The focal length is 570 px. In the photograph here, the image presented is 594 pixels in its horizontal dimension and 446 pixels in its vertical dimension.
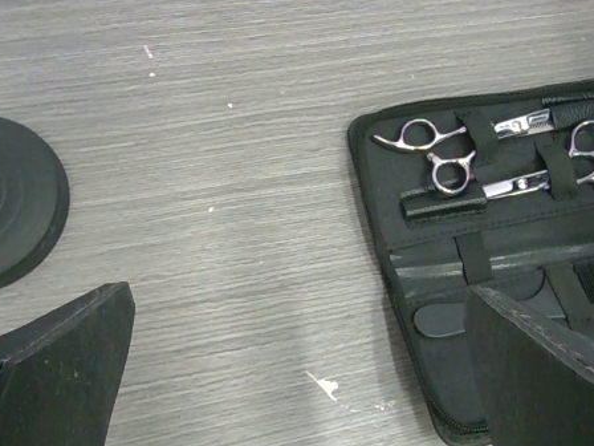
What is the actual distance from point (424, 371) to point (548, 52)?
10.04 inches

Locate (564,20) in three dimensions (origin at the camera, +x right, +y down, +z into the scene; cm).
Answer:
(20.2, -15.3, 42.6)

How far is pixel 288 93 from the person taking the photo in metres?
0.385

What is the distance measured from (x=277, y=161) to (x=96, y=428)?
0.262m

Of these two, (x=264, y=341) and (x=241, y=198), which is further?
(x=241, y=198)

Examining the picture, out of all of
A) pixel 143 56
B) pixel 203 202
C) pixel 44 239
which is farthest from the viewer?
pixel 143 56

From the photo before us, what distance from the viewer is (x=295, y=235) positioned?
0.357 meters

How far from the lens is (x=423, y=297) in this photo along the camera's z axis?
1.130 ft

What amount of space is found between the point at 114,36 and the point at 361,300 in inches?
9.39

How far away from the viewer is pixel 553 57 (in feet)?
1.363

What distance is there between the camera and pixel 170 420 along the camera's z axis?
0.320 metres

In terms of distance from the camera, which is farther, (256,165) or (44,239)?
(256,165)

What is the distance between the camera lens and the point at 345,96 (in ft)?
1.277

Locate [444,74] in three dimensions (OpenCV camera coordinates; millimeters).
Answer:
(104, -104, 402)

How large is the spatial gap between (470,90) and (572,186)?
0.095 meters

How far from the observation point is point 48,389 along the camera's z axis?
0.101m

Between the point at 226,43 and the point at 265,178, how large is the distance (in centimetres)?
10.2

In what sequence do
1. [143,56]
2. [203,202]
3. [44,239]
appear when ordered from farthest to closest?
[143,56], [203,202], [44,239]

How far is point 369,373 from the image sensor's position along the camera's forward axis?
33.8 centimetres

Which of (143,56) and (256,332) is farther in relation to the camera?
(143,56)

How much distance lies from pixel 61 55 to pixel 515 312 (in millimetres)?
352

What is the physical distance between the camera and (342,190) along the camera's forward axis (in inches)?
14.53

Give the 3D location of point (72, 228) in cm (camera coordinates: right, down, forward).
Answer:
(-13.5, 0.4, 34.5)
